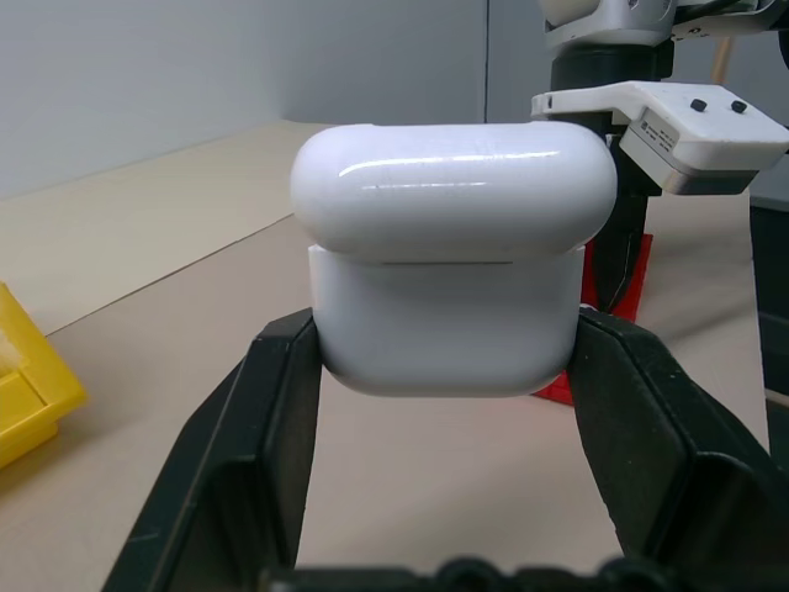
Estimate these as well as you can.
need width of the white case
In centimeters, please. 4.7
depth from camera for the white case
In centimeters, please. 7.6
